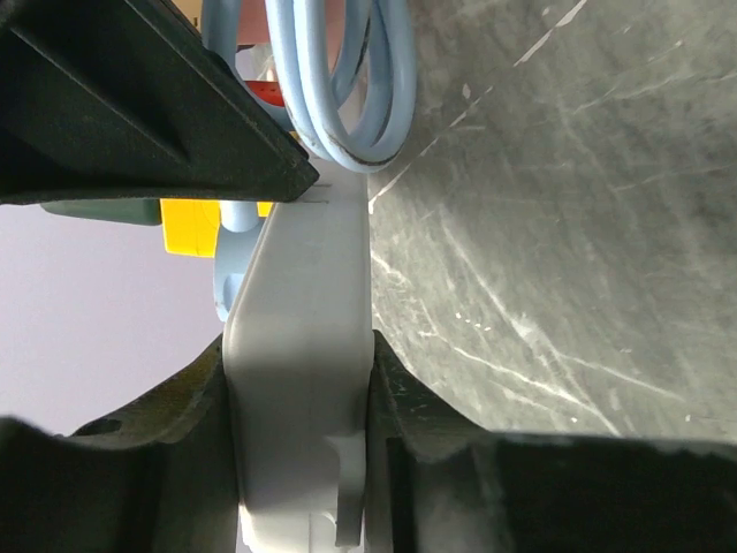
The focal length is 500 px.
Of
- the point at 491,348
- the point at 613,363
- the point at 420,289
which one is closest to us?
the point at 613,363

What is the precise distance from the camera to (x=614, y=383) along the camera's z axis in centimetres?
20.4

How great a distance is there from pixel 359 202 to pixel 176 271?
1.750 feet

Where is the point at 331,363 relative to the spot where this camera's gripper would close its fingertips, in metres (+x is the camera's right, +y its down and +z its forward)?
(0.010, -0.001, -0.048)

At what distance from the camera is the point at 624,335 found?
0.638 ft

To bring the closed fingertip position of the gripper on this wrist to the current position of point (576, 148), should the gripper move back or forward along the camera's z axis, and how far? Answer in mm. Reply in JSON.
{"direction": "forward", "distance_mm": 49}

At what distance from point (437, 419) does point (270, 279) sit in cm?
5.1

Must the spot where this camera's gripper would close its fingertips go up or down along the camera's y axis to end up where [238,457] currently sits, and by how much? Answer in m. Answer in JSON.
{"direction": "down", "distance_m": 0.022}

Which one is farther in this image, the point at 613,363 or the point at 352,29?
the point at 613,363

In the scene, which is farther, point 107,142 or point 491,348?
point 491,348

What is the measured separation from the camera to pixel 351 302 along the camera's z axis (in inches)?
4.30

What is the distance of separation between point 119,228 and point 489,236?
51.7 cm

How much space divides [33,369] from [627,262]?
0.622m

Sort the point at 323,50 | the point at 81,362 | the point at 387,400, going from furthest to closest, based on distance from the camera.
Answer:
the point at 81,362 > the point at 323,50 > the point at 387,400

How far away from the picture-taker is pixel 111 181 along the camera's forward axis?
12.7cm

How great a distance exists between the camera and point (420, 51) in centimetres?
28.4

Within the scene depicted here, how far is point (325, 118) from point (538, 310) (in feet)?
0.502

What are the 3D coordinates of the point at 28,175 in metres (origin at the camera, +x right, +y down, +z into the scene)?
(-0.086, -0.026, 0.119)

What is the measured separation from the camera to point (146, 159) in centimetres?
12.7

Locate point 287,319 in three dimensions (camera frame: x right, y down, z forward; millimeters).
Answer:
(-17, 9, 102)

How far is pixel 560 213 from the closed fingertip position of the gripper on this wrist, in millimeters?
124

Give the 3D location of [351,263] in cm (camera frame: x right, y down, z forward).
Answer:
(-0.4, -0.3, 12.2)

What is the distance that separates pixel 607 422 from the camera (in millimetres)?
212

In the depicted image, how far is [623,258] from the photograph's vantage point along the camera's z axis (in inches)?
7.40

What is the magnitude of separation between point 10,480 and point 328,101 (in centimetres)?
10.9

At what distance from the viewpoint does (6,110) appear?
0.365 ft

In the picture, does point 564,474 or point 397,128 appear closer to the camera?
point 564,474
